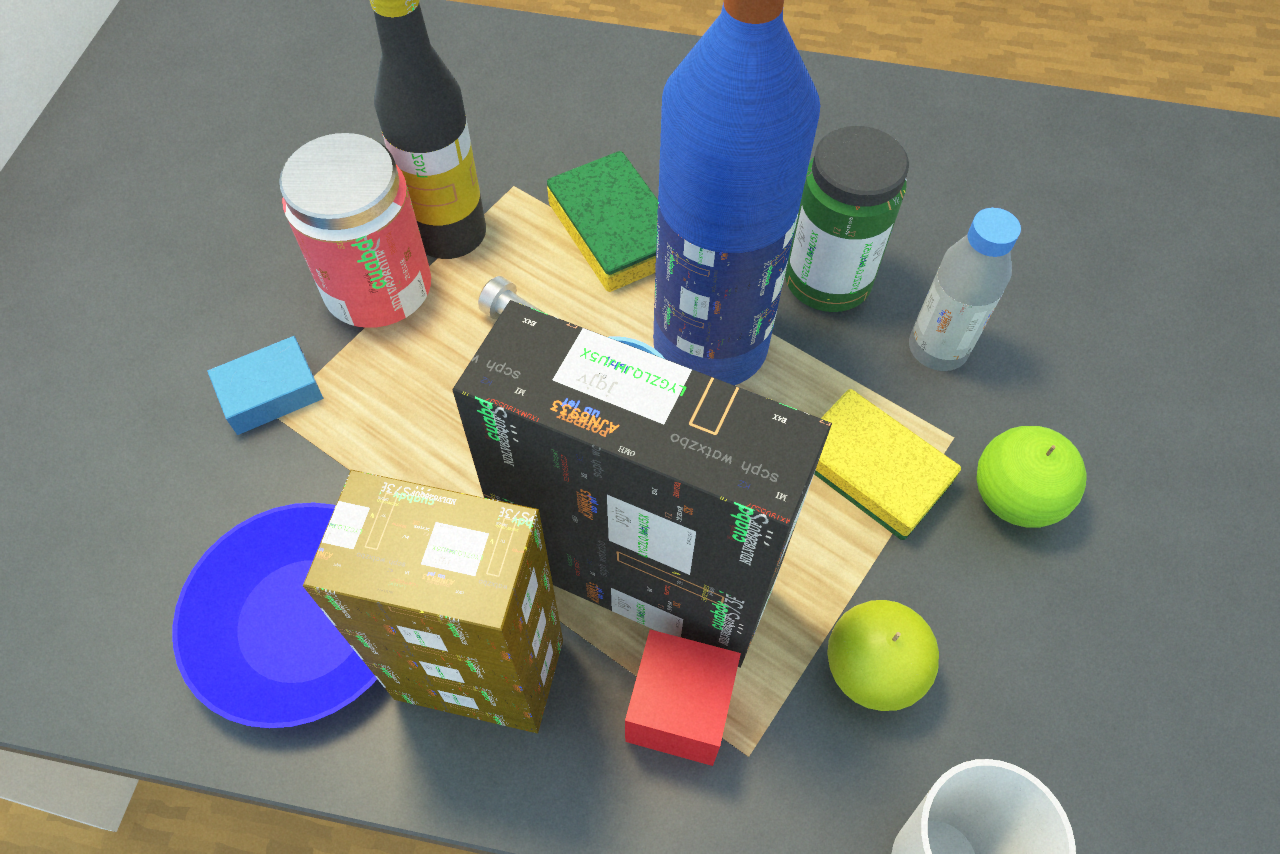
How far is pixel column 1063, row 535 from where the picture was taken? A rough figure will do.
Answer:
Maybe 68 cm.
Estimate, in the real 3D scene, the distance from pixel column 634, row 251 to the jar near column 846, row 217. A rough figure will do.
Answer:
17 cm
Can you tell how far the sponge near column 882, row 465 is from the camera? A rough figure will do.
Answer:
Looks like 67 cm.
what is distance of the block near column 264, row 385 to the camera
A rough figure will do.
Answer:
70 cm or so.
